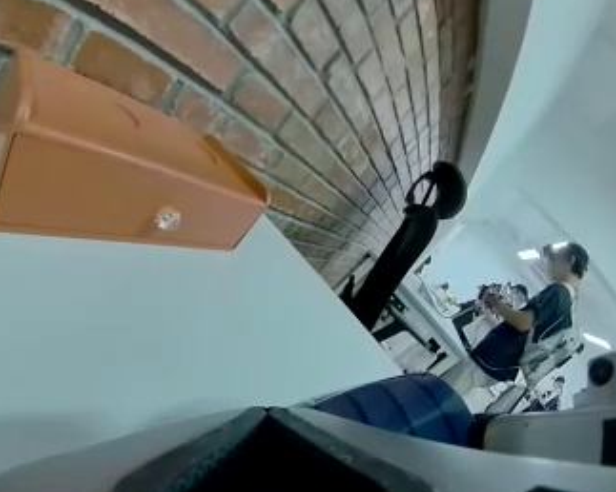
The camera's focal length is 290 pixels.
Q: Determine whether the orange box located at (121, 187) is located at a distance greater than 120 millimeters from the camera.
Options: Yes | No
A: Yes
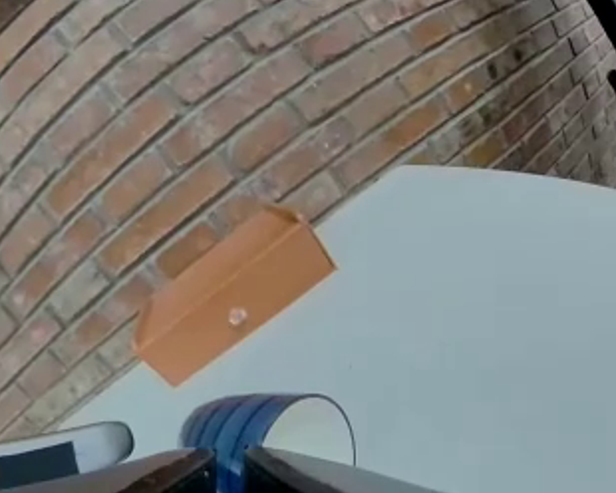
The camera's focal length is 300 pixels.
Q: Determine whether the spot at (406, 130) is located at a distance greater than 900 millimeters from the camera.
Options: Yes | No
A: No
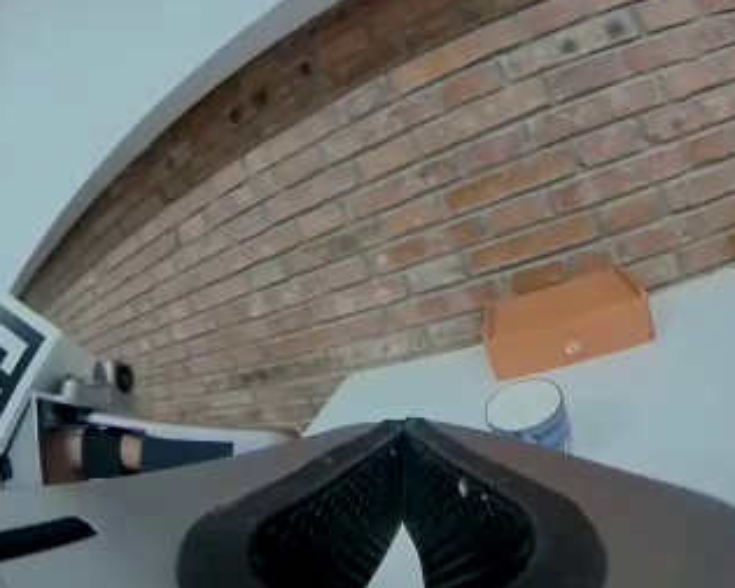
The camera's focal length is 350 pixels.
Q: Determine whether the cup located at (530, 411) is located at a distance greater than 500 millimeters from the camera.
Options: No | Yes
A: No
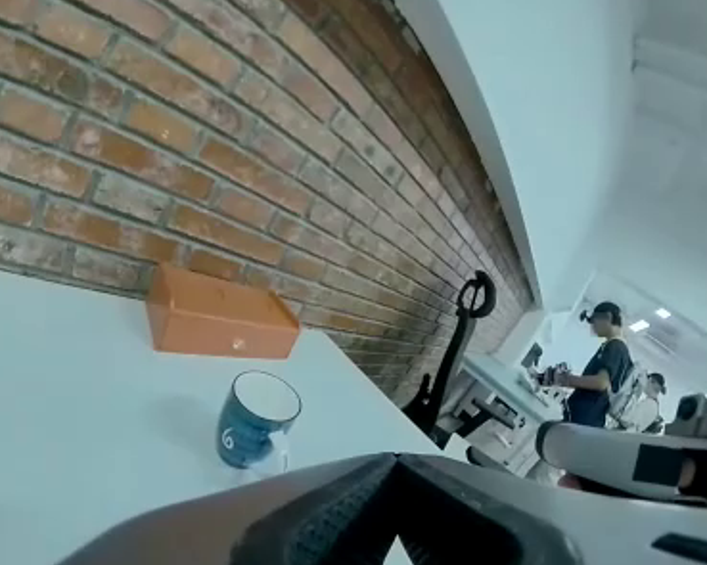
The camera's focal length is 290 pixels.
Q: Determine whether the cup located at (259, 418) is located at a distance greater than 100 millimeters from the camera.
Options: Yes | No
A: Yes
